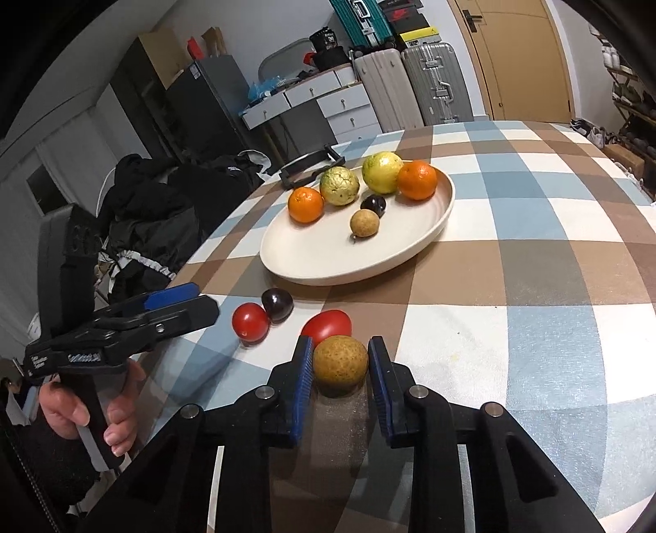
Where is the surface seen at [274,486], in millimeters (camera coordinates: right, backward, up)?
(-38, -107, -116)

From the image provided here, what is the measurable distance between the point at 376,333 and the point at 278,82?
2.303 meters

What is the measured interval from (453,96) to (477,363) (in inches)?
67.74

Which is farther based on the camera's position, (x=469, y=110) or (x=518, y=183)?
(x=469, y=110)

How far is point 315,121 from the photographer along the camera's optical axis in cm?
196.5

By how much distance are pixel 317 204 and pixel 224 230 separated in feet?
0.795

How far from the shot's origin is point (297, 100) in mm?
1432

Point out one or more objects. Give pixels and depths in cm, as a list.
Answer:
- dark plum [277,304]: 18.7 cm
- cream plate [312,263]: 23.2 cm
- brown round fruit [340,366]: 11.3 cm

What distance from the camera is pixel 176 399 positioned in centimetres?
18.0

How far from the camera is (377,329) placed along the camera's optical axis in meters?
0.160

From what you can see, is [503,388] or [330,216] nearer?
[503,388]

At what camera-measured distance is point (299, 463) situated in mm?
114

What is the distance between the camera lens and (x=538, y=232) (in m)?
0.154

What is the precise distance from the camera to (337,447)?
115 mm

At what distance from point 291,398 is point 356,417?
6.4 cm

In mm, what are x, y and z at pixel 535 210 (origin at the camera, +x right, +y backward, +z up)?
(177, -170, 67)

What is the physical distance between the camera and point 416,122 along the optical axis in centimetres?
137.9

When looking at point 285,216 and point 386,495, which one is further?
point 285,216
